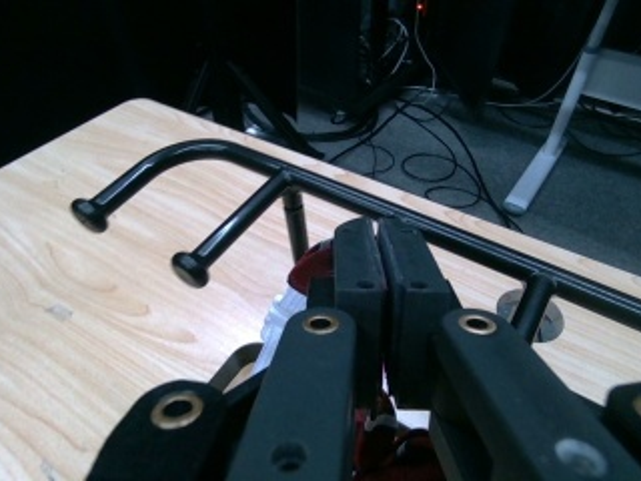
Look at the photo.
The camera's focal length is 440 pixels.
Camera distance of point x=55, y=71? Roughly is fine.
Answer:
Roughly 1.14 meters from the viewpoint.
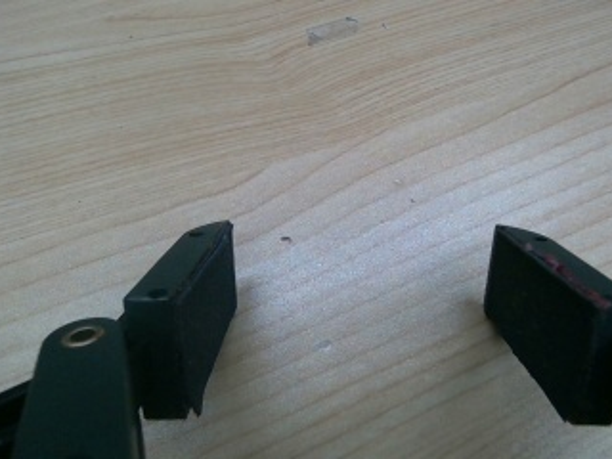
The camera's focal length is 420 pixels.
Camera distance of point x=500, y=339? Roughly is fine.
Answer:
Roughly 0.11 meters from the viewpoint.
